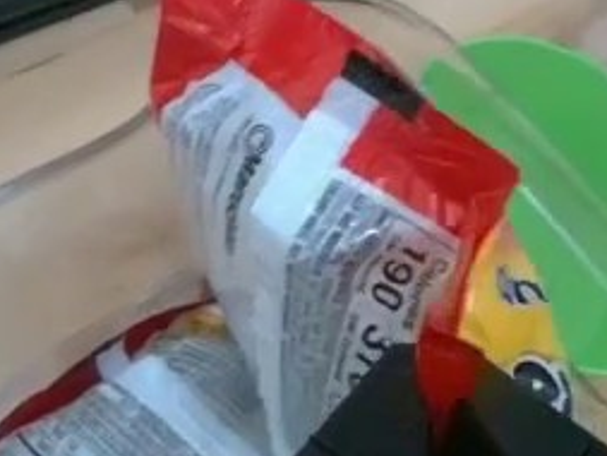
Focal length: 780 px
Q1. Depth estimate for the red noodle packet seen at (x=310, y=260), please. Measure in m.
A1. About 0.120 m

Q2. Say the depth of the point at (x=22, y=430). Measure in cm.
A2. About 16.5 cm

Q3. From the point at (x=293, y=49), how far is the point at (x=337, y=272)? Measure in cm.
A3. About 3.8 cm

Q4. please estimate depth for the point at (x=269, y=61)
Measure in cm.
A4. About 12.9 cm

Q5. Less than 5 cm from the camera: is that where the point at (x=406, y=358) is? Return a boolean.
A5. False

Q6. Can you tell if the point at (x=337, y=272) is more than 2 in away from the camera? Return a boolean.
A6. True

